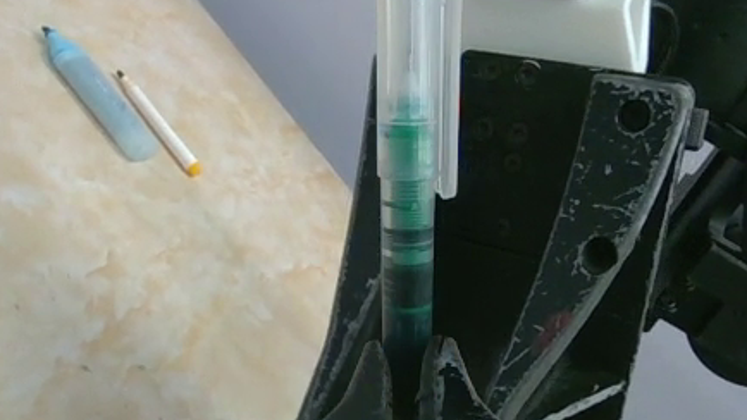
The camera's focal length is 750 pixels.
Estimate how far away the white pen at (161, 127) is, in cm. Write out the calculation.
True size ≈ 8.8 cm
Edges: (117, 71), (197, 173)
Size in the image = √((197 - 117)² + (173 - 71)²) = 130 px
Depth = focal length × true size / size in the image = 750 × 8.8 / 130 = 50.8 cm
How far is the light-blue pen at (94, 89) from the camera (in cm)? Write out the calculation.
True size ≈ 10.5 cm
Edges: (44, 26), (148, 157)
Size in the image = √((148 - 44)² + (157 - 26)²) = 167 px
Depth = focal length × true size / size in the image = 750 × 10.5 / 167 = 47.2 cm
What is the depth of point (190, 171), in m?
0.488
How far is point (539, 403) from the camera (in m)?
0.178
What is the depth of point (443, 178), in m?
0.136
